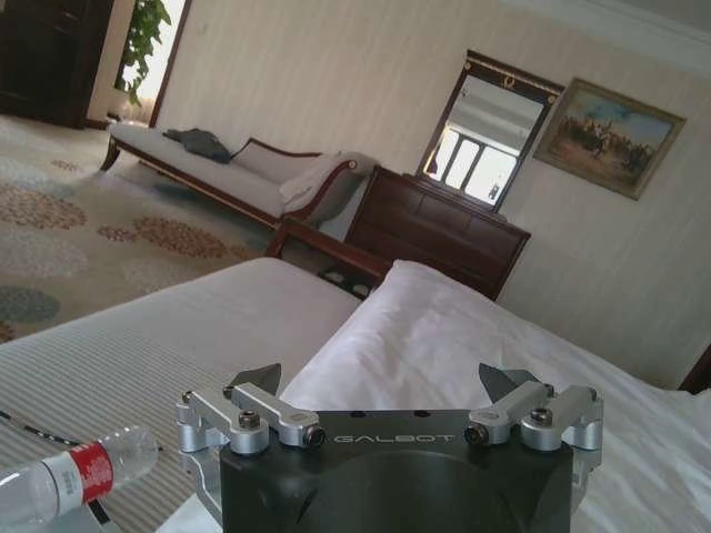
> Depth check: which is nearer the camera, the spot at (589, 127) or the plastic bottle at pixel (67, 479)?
Looks like the plastic bottle at pixel (67, 479).
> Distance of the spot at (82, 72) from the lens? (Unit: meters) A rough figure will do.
Looks like 3.9 meters.
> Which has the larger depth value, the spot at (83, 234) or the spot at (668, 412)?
The spot at (83, 234) lies farther out.
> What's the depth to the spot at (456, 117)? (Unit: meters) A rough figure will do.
The camera is 3.2 meters from the spot at (456, 117).
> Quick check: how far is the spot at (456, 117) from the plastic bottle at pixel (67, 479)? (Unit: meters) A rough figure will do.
roughly 3.3 meters
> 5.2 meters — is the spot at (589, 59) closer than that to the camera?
Yes.
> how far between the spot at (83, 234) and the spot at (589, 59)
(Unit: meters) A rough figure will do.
That's roughly 3.3 meters.
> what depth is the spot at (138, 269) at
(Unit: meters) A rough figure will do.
Approximately 2.1 meters.
